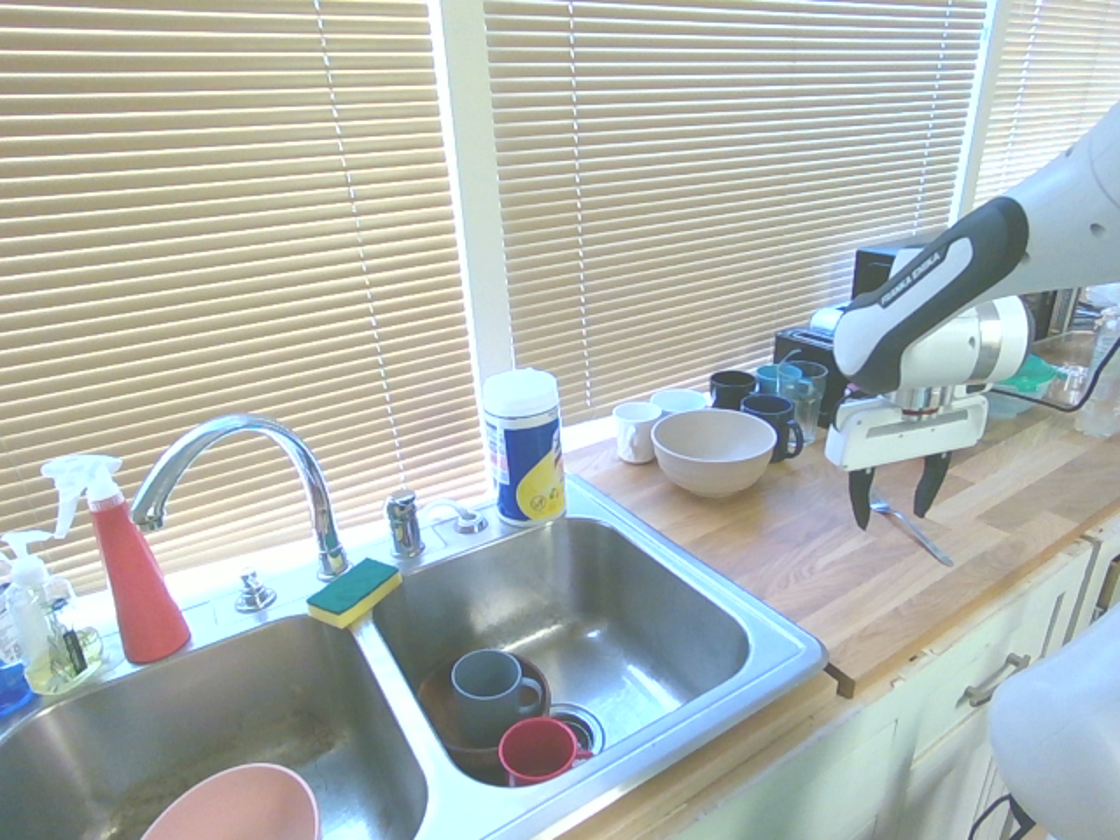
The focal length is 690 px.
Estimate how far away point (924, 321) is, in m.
0.579
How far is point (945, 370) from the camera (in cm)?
65.4
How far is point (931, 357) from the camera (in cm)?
64.6
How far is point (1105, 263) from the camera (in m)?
0.468
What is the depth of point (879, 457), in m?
0.810
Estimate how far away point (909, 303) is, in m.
0.592
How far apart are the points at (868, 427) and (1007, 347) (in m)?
0.180
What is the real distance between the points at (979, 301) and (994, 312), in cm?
12.8
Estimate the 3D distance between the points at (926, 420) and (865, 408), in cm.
8.7
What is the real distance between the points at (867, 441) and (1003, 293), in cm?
29.9
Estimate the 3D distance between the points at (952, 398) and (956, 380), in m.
0.124
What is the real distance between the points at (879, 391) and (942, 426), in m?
0.204
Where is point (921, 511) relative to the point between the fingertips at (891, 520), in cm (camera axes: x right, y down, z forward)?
3.9, -1.1, 0.1
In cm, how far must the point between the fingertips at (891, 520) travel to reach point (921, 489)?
5.4
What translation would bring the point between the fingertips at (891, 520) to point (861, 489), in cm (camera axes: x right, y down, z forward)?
-5.9, -4.5, -4.7
